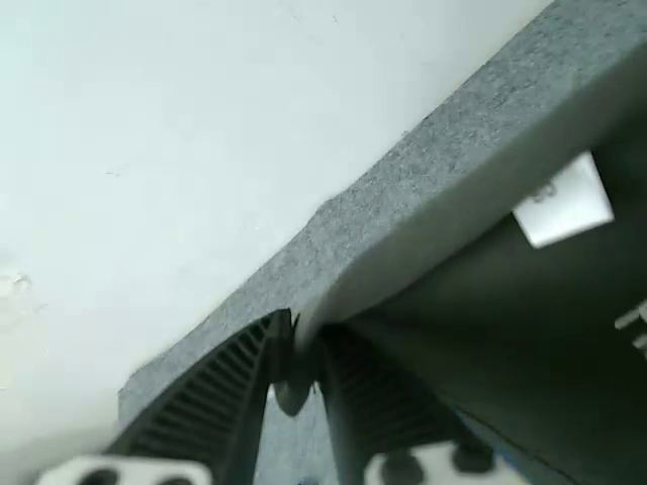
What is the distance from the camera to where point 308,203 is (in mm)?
469

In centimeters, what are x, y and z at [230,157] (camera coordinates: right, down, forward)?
(-8.2, -7.8, 41.0)

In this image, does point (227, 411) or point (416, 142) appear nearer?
point (227, 411)

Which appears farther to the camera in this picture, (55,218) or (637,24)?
(55,218)

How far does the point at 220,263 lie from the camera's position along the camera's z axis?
0.49 meters

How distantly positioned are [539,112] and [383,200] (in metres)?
0.14

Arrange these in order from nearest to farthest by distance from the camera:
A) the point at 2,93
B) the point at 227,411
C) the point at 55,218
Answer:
1. the point at 227,411
2. the point at 2,93
3. the point at 55,218

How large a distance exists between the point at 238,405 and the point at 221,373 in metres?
0.01

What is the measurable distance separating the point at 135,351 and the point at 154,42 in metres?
0.36

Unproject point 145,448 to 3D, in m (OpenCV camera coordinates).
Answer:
(-0.031, 0.036, 0.080)

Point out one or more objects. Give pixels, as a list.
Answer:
- small white rectangular label (563, 207)

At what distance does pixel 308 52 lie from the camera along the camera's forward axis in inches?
14.45

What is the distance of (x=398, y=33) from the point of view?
377 millimetres

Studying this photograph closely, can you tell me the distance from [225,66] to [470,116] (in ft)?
0.69

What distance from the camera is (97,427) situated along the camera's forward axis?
2.081 feet

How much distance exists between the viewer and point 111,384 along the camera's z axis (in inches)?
22.87

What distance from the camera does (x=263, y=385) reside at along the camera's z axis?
0.11 meters

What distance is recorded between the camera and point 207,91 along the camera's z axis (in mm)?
366
